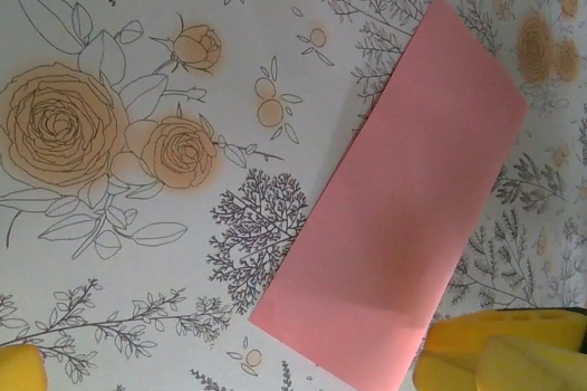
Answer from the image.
the salmon-pink folded rectangle offset left or right (cm)	right: 7
end effector to the salmon-pink folded rectangle axial (cm)	13
